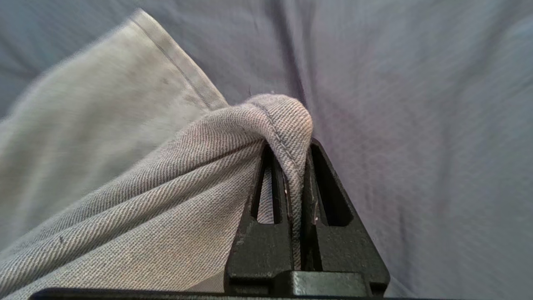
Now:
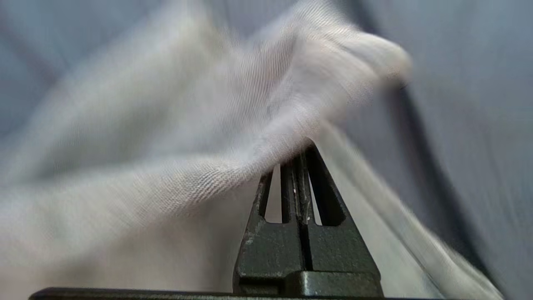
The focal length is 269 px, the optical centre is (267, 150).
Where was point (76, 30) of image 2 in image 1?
out of view
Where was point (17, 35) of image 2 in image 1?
out of view
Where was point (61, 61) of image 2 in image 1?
out of view
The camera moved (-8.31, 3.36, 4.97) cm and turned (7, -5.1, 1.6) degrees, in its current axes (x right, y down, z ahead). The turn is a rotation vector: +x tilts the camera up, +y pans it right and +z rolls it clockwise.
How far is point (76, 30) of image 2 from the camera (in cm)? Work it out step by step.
Match in image 1: out of view, so can't triangulate
Depth ≈ 26.0 cm
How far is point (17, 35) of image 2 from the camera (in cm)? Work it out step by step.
Match in image 1: out of view, so can't triangulate
Depth ≈ 26.6 cm
